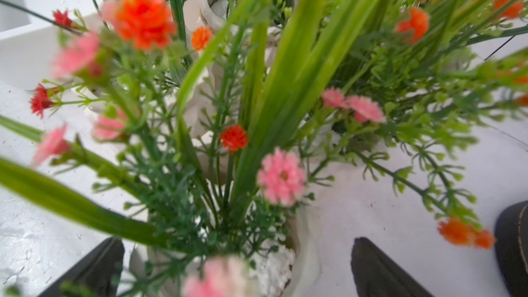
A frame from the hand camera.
In the wrist view, how should the gripper be shifted to sit in line with the orange-flowered potted gypsophila @ x=417, y=31?
right 5.3 centimetres and up 7.8 centimetres
